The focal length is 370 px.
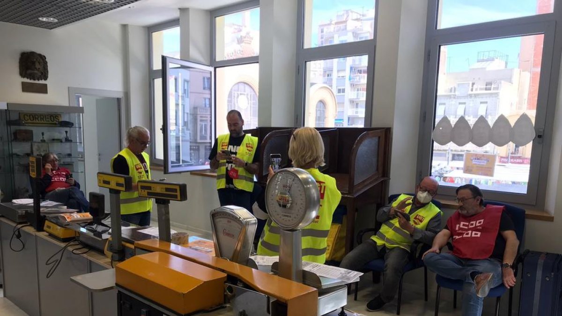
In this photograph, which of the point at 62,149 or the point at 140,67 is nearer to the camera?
the point at 62,149

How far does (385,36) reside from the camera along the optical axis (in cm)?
350

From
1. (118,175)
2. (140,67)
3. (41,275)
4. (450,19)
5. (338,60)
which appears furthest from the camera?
(140,67)

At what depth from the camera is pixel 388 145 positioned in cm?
347

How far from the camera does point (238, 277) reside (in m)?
1.26

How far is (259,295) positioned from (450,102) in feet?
9.95

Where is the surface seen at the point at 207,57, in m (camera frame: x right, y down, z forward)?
(-1.07, -1.45, 5.35)

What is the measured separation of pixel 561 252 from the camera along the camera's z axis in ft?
9.19

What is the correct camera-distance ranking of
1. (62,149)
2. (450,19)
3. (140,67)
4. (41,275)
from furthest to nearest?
(140,67) > (62,149) > (450,19) > (41,275)

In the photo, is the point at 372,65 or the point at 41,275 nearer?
the point at 41,275

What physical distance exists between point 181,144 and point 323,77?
198 centimetres

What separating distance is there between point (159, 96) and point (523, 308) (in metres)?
5.61

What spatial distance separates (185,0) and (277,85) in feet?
5.69

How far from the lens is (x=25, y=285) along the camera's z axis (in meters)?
2.82

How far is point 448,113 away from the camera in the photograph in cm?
353

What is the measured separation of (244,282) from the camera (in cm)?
124

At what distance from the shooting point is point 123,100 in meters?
5.99

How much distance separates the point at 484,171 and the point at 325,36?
217 cm

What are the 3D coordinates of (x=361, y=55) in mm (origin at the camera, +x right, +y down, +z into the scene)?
(852, -1081, 3906)

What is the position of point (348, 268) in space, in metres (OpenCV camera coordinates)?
(0.55, 0.90, 3.03)

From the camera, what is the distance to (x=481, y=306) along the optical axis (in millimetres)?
2568

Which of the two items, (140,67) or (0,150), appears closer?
(0,150)

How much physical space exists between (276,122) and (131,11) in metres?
2.73
